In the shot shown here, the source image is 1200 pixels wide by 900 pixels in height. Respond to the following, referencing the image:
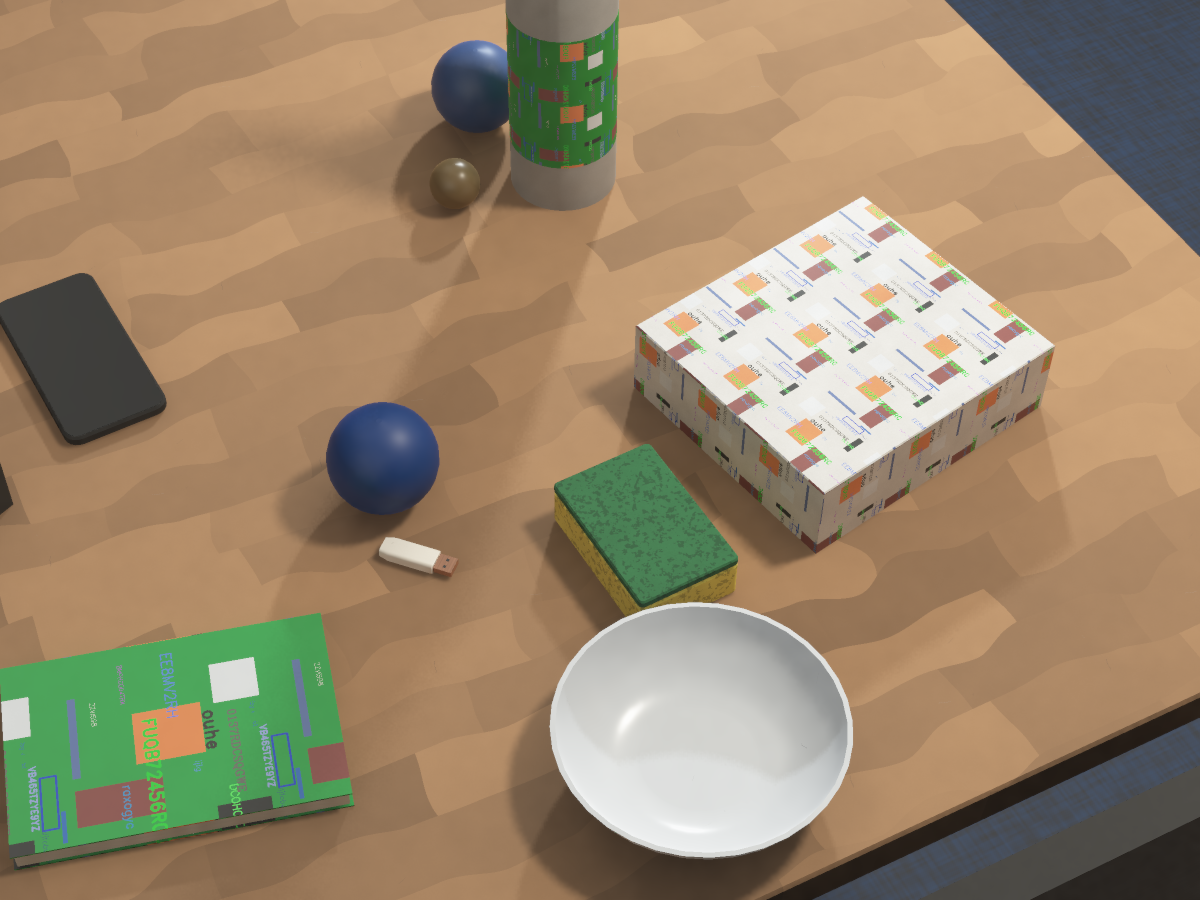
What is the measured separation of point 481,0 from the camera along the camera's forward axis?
1.675 metres

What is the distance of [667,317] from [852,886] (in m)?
0.941

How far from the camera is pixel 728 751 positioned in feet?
3.989

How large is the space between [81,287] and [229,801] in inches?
17.08

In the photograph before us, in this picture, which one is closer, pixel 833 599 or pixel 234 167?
pixel 833 599

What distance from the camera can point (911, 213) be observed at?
1.518 meters

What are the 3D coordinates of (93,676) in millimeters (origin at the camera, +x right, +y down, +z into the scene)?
(-294, 131, 1235)

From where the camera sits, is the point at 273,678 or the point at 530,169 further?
the point at 530,169

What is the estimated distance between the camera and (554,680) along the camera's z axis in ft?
4.107

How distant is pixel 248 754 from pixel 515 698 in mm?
157

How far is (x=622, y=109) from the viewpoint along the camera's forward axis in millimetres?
1590

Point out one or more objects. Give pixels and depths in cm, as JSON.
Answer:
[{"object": "bowl", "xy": [701, 730], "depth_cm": 122.5}, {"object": "box", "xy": [840, 370], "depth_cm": 133.6}]

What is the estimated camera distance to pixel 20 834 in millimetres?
1166

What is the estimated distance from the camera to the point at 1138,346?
4.704 feet

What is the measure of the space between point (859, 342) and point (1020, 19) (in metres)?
1.820

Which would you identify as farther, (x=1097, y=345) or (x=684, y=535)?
(x=1097, y=345)

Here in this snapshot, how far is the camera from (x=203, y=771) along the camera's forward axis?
1193 millimetres

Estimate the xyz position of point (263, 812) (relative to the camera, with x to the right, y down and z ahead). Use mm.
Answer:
(-187, 201, 1182)
